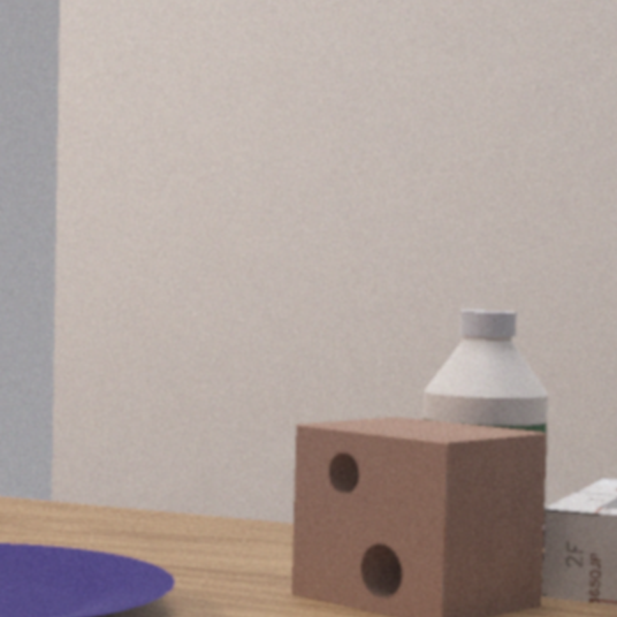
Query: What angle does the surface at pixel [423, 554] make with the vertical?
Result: 0°
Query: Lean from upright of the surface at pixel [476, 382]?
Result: 36°
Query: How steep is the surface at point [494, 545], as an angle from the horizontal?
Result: 90°
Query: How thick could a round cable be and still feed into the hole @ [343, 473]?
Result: 2.1cm
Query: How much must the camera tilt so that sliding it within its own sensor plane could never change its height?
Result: 89°
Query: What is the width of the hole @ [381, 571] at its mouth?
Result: 2.7cm
